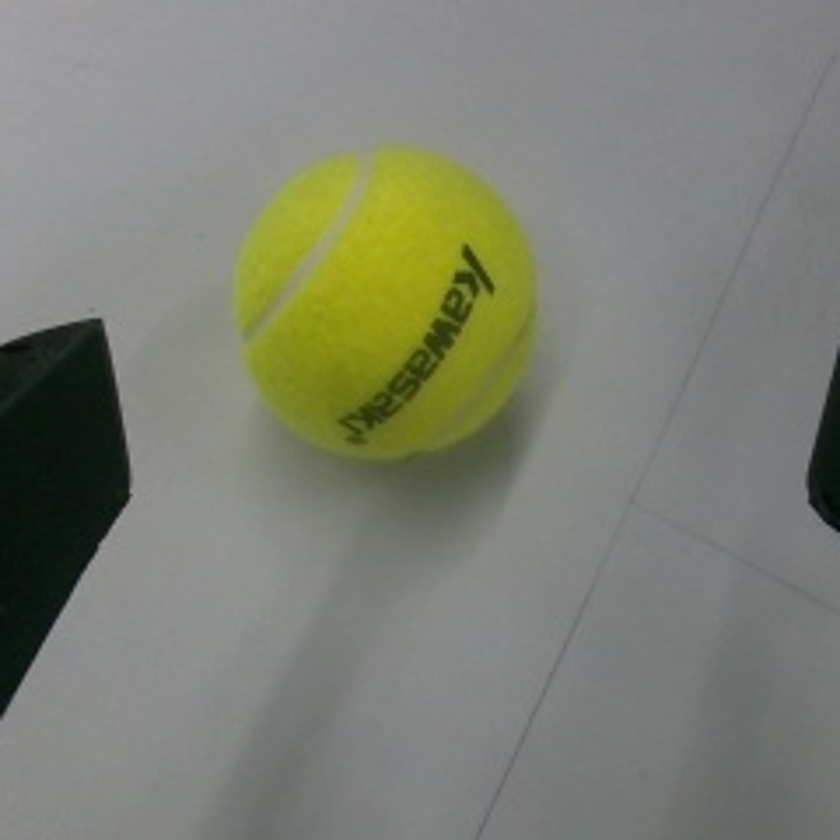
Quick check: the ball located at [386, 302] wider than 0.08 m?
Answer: No.
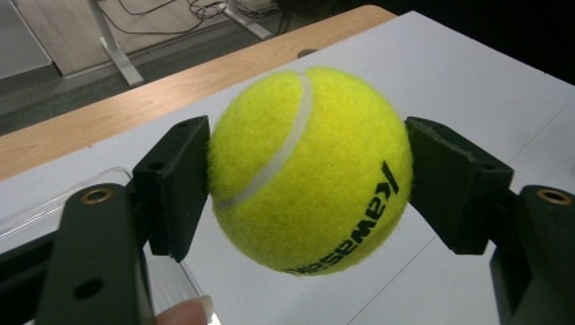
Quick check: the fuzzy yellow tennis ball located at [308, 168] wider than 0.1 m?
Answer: No.
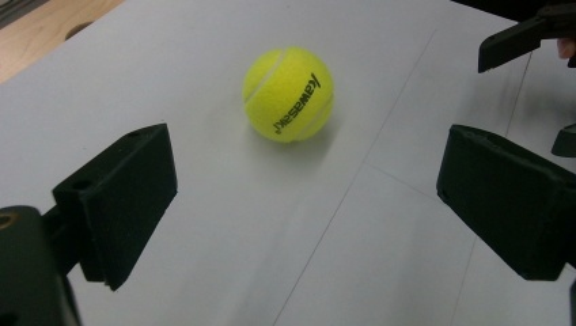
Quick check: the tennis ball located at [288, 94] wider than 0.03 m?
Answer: Yes.
